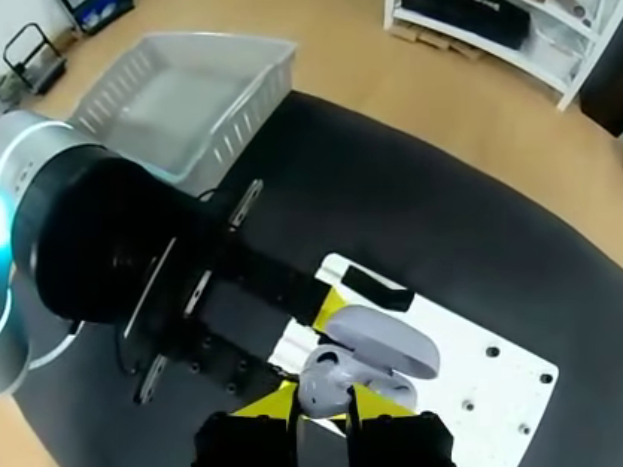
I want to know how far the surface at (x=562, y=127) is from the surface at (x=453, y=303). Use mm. 1705 mm
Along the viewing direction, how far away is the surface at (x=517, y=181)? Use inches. 46.3 in
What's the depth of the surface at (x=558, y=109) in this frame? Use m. 1.313 m
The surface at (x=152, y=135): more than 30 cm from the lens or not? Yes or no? yes
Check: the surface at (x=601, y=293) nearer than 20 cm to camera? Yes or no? no
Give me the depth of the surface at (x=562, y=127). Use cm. 126.6 cm
